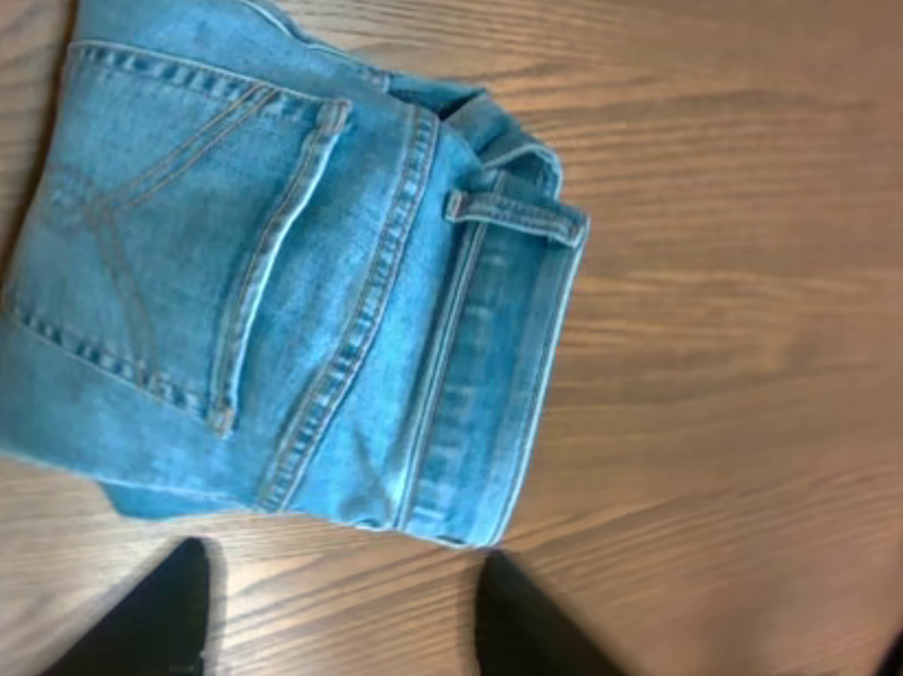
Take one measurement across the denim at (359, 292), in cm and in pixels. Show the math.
True size ≈ 20.9 cm
Edges: (32, 206), (555, 344)
Size in the image = √((555 - 32)² + (344 - 206)²) = 541 px
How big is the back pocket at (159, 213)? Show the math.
True size ≈ 12.4 cm
Edges: (102, 368), (214, 68)
Size in the image = √((214 - 102)² + (368 - 68)²) = 320 px
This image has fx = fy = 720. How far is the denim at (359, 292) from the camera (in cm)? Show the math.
Distance = focal length · true size / size in the image = 720 · 20.9 / 541 = 27.8 cm
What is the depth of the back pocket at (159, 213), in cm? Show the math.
Distance = focal length · true size / size in the image = 720 · 12.4 / 320 = 27.9 cm
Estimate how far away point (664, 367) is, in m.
0.480
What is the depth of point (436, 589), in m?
0.452
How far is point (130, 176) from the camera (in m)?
0.274
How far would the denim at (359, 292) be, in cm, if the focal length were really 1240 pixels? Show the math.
Distance = focal length · true size / size in the image = 1240 · 20.9 / 541 = 47.9 cm
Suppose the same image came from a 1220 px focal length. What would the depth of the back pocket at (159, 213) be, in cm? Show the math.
Distance = focal length · true size / size in the image = 1220 · 12.4 / 320 = 47.3 cm
